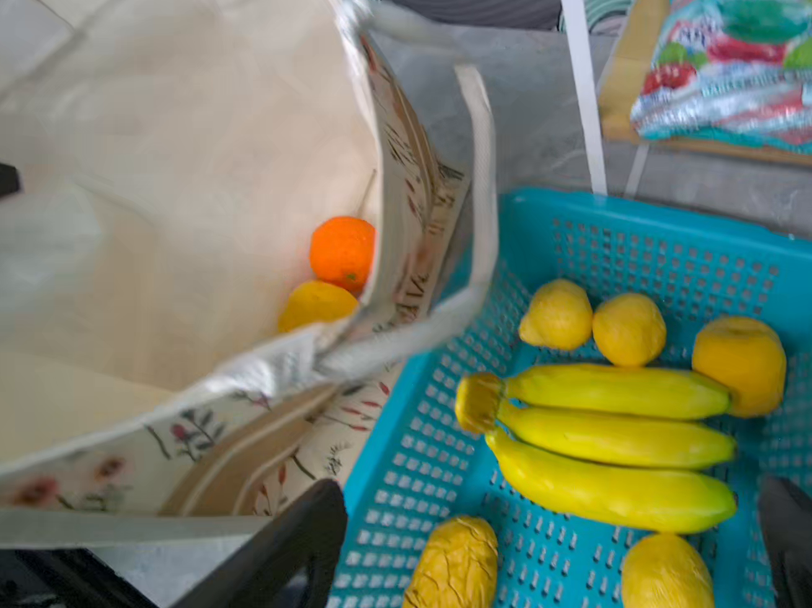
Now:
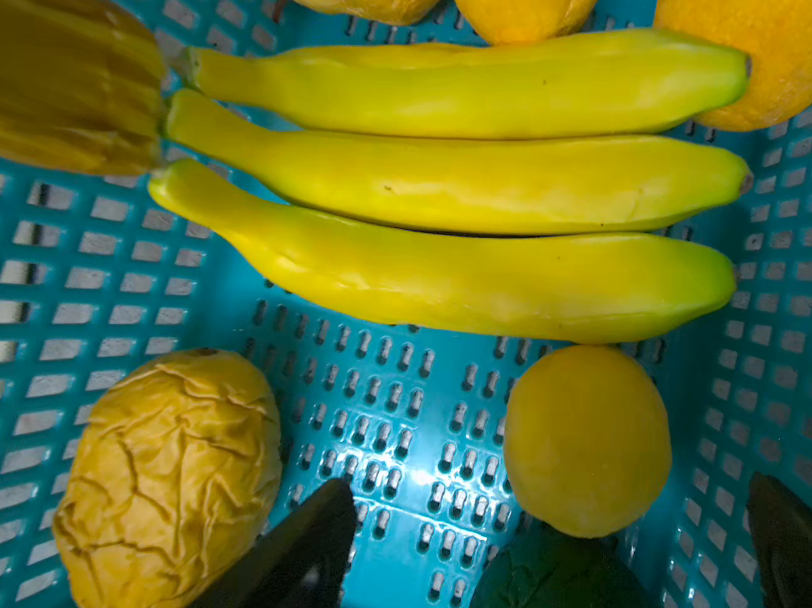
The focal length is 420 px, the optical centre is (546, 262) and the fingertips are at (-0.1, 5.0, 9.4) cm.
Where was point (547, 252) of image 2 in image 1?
[643, 477]
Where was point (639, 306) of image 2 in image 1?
[688, 509]
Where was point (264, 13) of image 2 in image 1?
[506, 343]
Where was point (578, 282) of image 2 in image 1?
[658, 496]
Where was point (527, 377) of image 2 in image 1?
[631, 555]
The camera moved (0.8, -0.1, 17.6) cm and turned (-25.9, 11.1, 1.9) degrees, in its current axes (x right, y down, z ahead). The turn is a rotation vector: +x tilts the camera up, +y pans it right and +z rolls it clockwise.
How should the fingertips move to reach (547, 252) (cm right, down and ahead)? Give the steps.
Same point in image 1: (643, 477)
Lens distortion: small, but non-square pixels can throw off triangulation
Depth ≈ 12.6 cm
Right of the camera = (x - centre x) * depth / focal length = (547 - 546) * 12.6 / 420 = 0.0 cm
Down from the camera = (y - centre y) * depth / focal length = (252 - 262) * 12.6 / 420 = -0.3 cm
Offset = (right, down, depth) - fingertips = (0.0, -0.3, 12.6) - (-0.1, 5.0, 9.4) = (0.1, -5.3, 3.2) cm
Between the fingers? no
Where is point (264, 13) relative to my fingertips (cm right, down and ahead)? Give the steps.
Same point in image 1: (506, 343)
Lens distortion: small
With the camera's turn undone = (506, 343) rotated by (25.9, -11.1, -1.9) degrees = (418, 151)
Parallax in x = 418 - 264 = 154 px
Pixels from centre = 418 - 546 = -128 px
Depth = (focal length * move right - pixels from centre * move ahead) / parallax = (420 * 0.8 - (-128) * 17.6) / 154 = (336 - (-2252.8)) / 154 = 2588.8 / 154 = 16.8 cm
Right of the camera ≈ -11.4 cm
Down from the camera ≈ -9.4 cm
Offset = (right, down, depth) - fingertips = (-11.4, -9.4, 16.8) - (-0.1, 5.0, 9.4) = (-11.3, -14.4, 7.4) cm
Between the fingers? no
